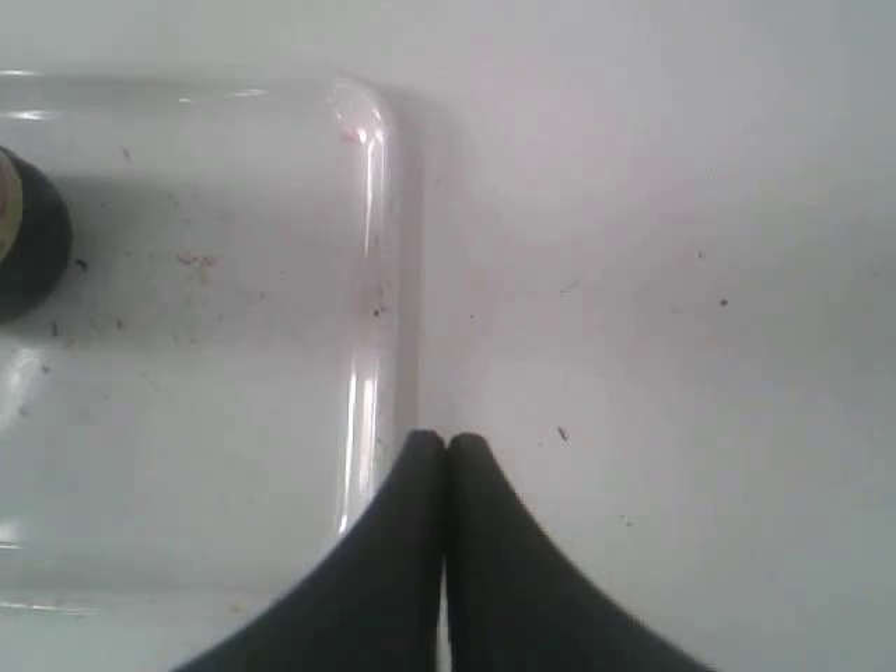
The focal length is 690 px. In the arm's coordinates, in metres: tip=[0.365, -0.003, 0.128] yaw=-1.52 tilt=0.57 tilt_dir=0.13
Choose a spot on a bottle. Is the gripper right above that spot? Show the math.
Bottle: at (35, 224)
Where the gripper would land: (454, 472)
Offset right in the image ≈ -0.139 m
Offset up in the image ≈ 0.079 m
Image right, in the arm's axes = (cos(yaw), sin(yaw)) = (cos(-1.52), sin(-1.52)) = (0.051, -0.999)
Image up, in the arm's axes = (-sin(yaw), cos(yaw)) = (0.999, 0.051)
Move = offset right * image right + offset up * image up = -0.139 * (0.051, -0.999) + 0.079 * (0.999, 0.051) = (0.072, 0.143) m
Goal = tip + move = (0.365, -0.003) + (0.072, 0.143) = (0.437, 0.140) m
Length of the move = sqrt(0.072^2 + 0.143^2) = 0.160 m
Lined up (within 0.02 m)? 0.160 >= 0.02, so no
